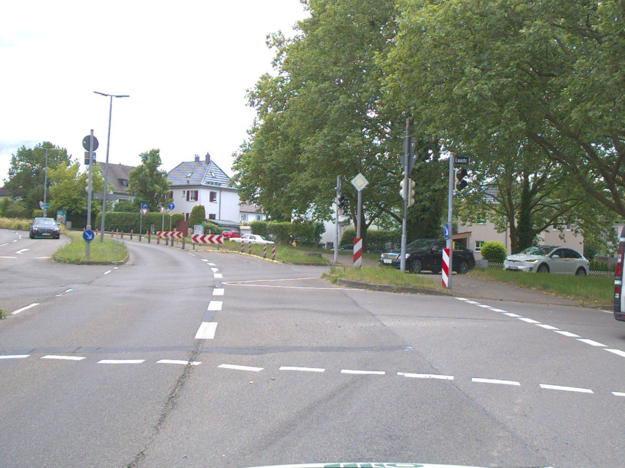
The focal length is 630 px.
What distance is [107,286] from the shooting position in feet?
52.9

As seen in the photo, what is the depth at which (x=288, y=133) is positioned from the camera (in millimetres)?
37352

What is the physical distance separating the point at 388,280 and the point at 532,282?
5.52 metres

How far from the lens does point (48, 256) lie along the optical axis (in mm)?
28384

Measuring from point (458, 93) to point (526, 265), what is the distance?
45.2ft

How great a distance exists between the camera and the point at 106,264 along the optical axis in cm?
2313

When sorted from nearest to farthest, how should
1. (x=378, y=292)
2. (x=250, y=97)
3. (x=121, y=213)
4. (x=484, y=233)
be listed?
(x=378, y=292), (x=250, y=97), (x=484, y=233), (x=121, y=213)

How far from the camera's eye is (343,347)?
8266mm

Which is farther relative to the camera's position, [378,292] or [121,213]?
[121,213]

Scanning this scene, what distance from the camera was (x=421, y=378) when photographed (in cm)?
663

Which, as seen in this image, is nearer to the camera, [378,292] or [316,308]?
[316,308]

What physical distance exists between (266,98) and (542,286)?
33713 mm

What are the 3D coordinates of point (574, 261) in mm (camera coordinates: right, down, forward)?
(12660, 1297, 30029)

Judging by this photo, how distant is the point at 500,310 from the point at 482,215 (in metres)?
43.4

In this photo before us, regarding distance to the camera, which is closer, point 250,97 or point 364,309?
point 364,309

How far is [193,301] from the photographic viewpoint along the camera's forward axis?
1315 centimetres

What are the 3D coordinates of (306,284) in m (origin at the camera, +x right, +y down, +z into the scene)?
(-0.15, 1.34, 17.44)

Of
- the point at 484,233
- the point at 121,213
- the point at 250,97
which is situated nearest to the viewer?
the point at 250,97

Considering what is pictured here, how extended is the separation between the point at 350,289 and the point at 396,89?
6866 millimetres

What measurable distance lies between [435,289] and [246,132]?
39.8 metres

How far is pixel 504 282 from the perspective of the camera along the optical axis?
2017 cm

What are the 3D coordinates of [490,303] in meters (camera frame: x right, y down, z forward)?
(4.10, 1.53, 14.39)

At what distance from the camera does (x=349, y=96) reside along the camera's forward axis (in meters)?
35.9
